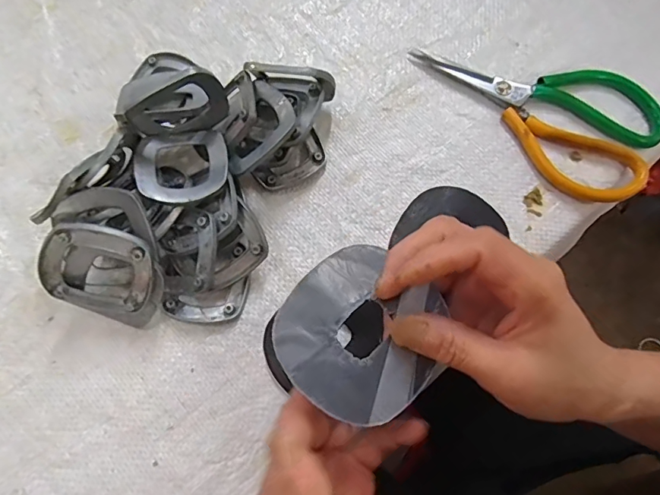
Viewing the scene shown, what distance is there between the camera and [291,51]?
0.37m

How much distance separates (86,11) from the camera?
14.89 inches

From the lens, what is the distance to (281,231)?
1.082ft

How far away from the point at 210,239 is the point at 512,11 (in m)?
0.31

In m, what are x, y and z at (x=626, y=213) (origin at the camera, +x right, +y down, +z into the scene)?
(0.707, -0.081, 1.111)

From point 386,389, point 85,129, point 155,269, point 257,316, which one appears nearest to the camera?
point 386,389

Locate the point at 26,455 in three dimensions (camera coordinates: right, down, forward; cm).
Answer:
(-18.4, 12.6, 28.3)

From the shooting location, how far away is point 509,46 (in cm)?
37.8

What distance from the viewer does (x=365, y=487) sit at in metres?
0.25

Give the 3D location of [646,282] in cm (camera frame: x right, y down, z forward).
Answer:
(73.4, 8.0, 107.9)

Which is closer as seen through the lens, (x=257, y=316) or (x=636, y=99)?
(x=257, y=316)

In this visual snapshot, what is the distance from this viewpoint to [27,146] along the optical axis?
34.4 cm

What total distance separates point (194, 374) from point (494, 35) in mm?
347

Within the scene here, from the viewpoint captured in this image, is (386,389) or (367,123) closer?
(386,389)

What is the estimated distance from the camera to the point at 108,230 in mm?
264

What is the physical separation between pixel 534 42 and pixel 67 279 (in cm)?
38.6

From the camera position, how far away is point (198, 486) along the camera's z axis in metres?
0.28

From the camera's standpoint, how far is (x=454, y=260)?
0.20 meters

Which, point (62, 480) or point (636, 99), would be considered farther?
point (636, 99)

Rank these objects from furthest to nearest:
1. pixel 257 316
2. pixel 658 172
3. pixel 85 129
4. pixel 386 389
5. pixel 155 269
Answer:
pixel 658 172
pixel 85 129
pixel 257 316
pixel 155 269
pixel 386 389

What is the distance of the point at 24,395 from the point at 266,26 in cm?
31.8

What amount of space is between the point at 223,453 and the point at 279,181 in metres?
0.18

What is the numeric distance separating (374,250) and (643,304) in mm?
1083
